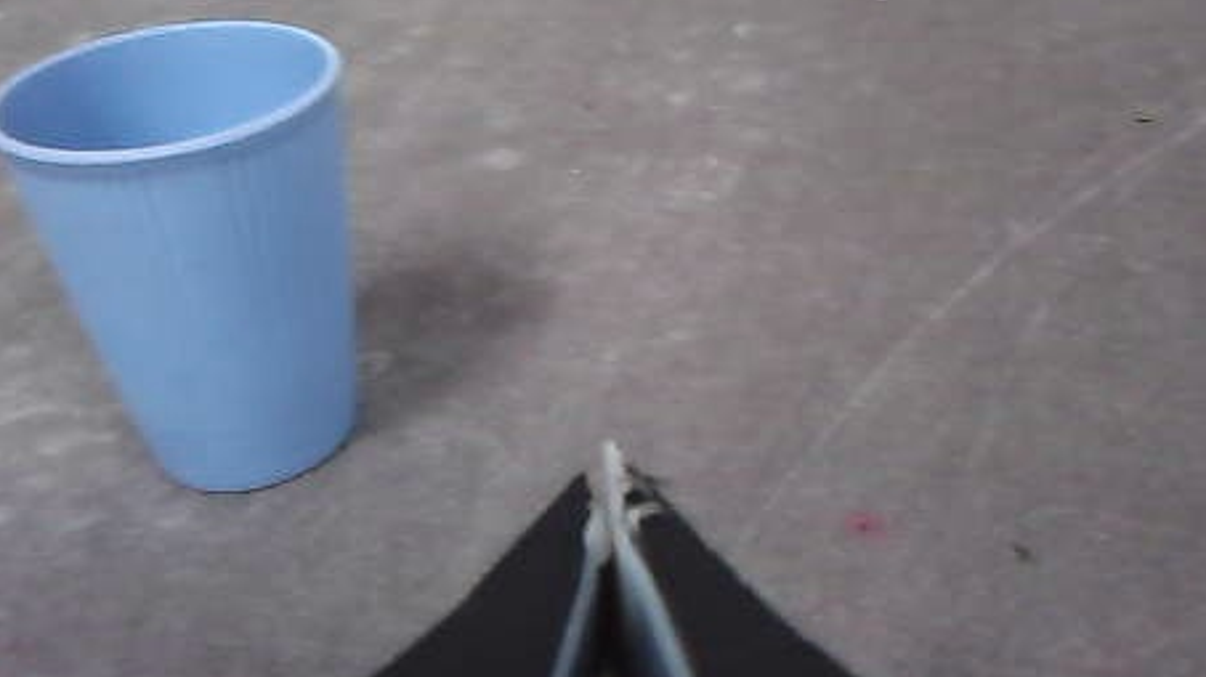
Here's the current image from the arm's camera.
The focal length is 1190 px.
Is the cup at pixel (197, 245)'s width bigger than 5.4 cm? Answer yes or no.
yes

